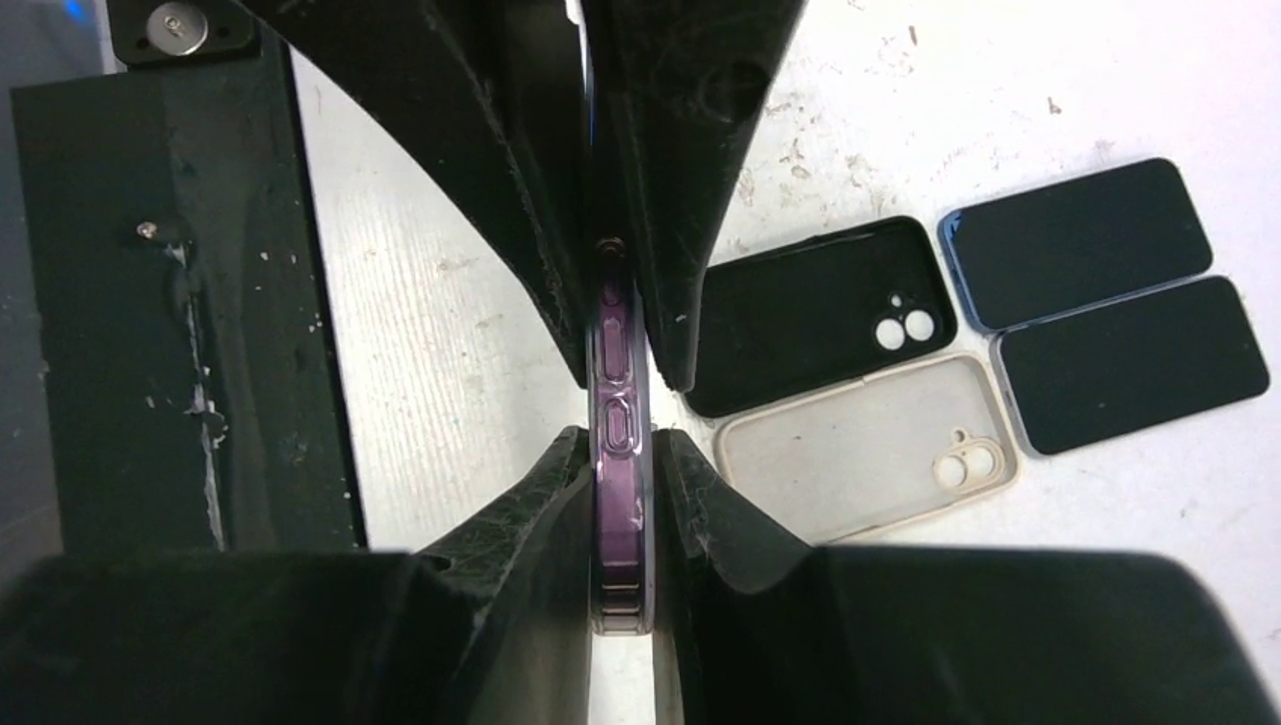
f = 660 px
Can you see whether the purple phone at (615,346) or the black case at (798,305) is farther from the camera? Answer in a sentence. Of the pair the purple phone at (615,346) and the black case at (798,305), the one farther out is the black case.
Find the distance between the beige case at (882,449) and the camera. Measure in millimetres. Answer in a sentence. The distance from the camera to the beige case at (882,449) is 341mm.
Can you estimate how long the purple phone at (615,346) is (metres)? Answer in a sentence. The overall length of the purple phone at (615,346) works out to 0.069m.
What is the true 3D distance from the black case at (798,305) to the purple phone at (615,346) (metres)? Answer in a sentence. The actual distance between the black case at (798,305) and the purple phone at (615,346) is close to 0.248m.
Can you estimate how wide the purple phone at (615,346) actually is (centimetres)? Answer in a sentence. The estimated width of the purple phone at (615,346) is 1.0cm.
